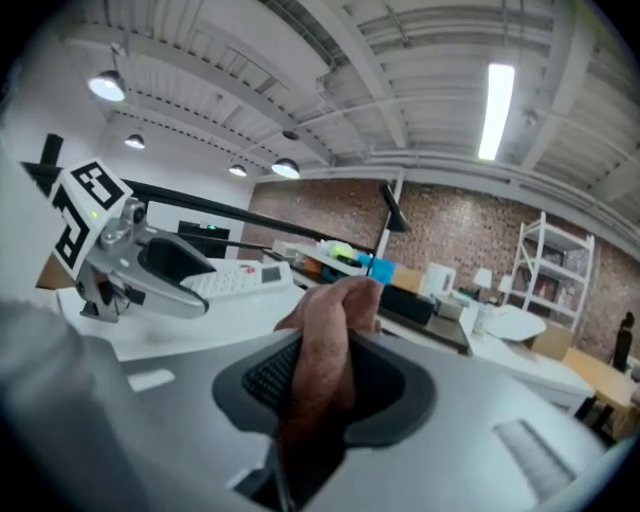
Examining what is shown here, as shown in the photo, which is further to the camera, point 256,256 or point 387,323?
point 256,256

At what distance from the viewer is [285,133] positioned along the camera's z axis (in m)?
2.348

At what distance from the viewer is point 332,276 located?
29.41 inches

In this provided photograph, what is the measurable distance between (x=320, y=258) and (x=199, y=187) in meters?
5.701

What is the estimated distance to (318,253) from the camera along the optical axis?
32.11 inches

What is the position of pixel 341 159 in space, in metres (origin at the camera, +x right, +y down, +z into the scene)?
(0.513, -2.403, 3.565)

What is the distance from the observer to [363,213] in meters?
3.085

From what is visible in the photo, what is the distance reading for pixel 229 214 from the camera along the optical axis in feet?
2.979

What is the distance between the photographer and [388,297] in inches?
22.59

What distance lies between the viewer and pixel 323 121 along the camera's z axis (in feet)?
7.899

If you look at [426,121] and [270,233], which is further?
[270,233]

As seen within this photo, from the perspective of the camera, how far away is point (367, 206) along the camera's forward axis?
9.961 ft

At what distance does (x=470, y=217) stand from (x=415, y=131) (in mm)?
1612

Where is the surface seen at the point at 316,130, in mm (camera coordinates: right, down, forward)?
(-82, -2555, 2748)

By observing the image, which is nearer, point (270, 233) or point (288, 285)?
point (288, 285)

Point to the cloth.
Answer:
(325, 349)

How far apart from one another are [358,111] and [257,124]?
232.7cm

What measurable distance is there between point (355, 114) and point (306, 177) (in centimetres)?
244.0
